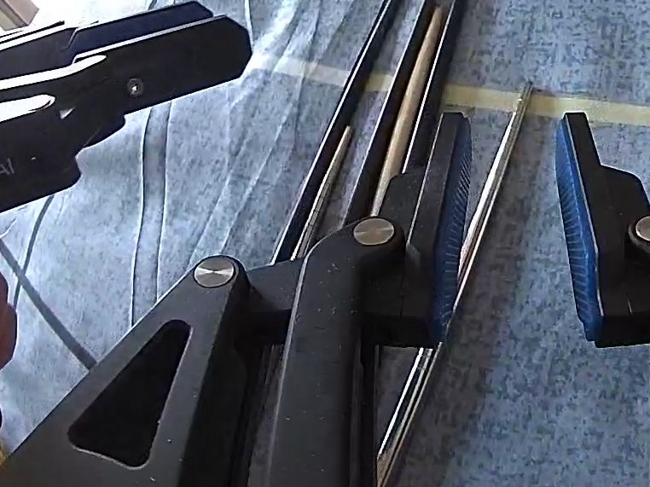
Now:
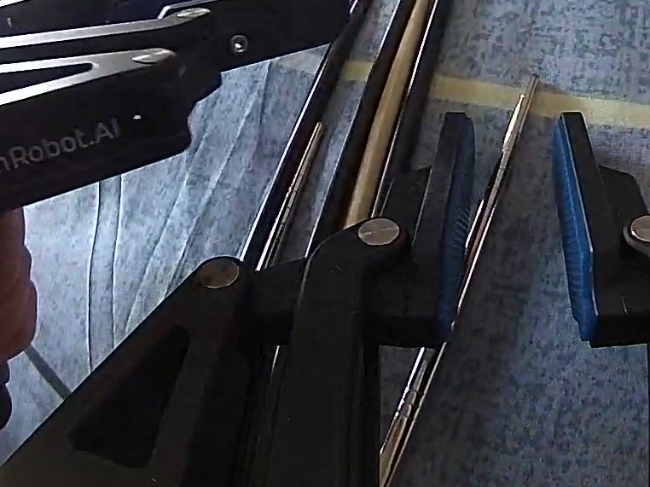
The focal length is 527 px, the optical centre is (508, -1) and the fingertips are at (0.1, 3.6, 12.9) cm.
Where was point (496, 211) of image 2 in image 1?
[498, 196]
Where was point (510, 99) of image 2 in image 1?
[510, 102]
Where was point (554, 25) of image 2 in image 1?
[546, 40]
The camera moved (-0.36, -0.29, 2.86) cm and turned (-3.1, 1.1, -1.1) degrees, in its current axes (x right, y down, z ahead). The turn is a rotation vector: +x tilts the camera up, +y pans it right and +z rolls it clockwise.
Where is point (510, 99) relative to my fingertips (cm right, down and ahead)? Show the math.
In image 1: (510, 102)
Lens distortion: small
Corrected for the turn = (510, 102) rotated by (3.1, -1.1, 1.1) degrees = (498, 73)
Parallax in y = 73 - 99 = -26 px
Pixels from centre = 73 - (-1) = 74 px
Depth = (focal length * move down - pixels from centre * move ahead) / parallax = (527 * (-0.29) - 74 * 2.86) / (-26) = (-152.83 - 211.64) / (-26) = -364.47 / (-26) = 14.0 cm
Right of the camera = (x - centre x) * depth / focal length = (510 - 508) * 14.0 / 527 = 0.1 cm
Down from the camera = (y - centre y) * depth / focal length = (99 - (-1)) * 14.0 / 527 = 2.7 cm
Offset = (right, down, depth) - fingertips = (0.1, 2.7, 14.0) - (0.1, 3.6, 12.9) = (0.0, -0.9, 1.1) cm
Between the fingers? maybe
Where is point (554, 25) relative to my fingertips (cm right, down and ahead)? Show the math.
In image 1: (546, 40)
Lens distortion: small
Corrected for the turn = (546, 40) rotated by (3.1, -1.1, 1.1) degrees = (535, 12)
Parallax in x = 535 - 554 = -19 px
Pixels from centre = 535 - 508 = 27 px
Depth = (focal length * move right - pixels from centre * move ahead) / parallax = (527 * (-0.36) - 27 * 2.86) / (-19) = (-189.72 - 77.22) / (-19) = -266.94 / (-19) = 14.0 cm
Right of the camera = (x - centre x) * depth / focal length = (554 - 508) * 14.0 / 527 = 1.2 cm
Down from the camera = (y - centre y) * depth / focal length = (25 - (-1)) * 14.0 / 527 = 0.7 cm
Offset = (right, down, depth) - fingertips = (1.2, 0.7, 14.0) - (0.1, 3.6, 12.9) = (1.1, -2.9, 1.1) cm
Between the fingers? no
